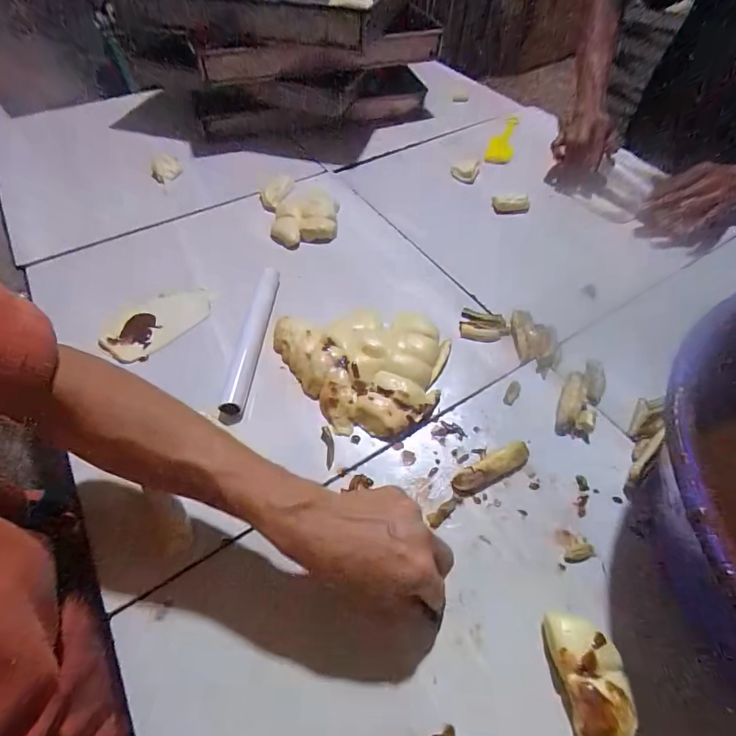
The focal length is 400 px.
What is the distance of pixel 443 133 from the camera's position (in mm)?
881

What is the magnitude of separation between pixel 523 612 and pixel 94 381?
14.96 inches

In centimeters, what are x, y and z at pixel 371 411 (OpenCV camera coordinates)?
(0.4, 4.7, 43.3)

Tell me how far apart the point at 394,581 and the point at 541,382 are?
291 millimetres

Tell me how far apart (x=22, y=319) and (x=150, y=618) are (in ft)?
0.835

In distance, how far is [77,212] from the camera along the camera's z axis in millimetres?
660

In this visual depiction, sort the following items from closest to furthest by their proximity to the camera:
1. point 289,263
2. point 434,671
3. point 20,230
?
point 434,671
point 289,263
point 20,230

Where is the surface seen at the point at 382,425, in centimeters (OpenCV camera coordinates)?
(1.5, 6.1, 42.9)

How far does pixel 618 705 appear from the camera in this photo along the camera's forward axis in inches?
11.12

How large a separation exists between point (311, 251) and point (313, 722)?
21.28 inches

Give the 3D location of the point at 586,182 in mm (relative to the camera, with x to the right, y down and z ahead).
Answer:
(376, -319, 697)

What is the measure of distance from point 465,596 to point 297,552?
0.166 meters

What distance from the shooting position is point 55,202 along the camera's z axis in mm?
653

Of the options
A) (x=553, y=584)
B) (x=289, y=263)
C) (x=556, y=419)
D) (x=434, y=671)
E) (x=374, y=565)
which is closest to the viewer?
(x=374, y=565)

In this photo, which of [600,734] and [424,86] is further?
[424,86]

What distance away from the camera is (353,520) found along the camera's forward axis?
287 millimetres

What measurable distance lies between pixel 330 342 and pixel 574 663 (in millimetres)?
363

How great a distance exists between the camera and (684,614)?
1.095 ft

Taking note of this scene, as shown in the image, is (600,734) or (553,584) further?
(553,584)

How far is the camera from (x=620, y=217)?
0.663m

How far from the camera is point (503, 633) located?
33.0 centimetres

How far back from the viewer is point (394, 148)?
833 millimetres

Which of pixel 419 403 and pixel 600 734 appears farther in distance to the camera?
pixel 419 403
